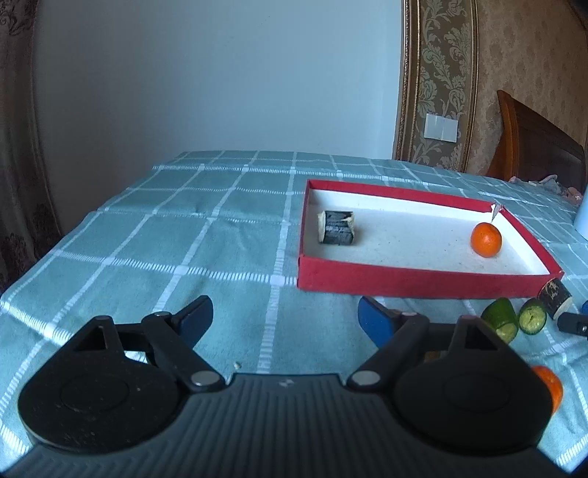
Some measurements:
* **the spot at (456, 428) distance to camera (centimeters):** 3.7
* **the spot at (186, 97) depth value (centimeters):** 72.3
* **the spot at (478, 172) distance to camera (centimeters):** 104.8
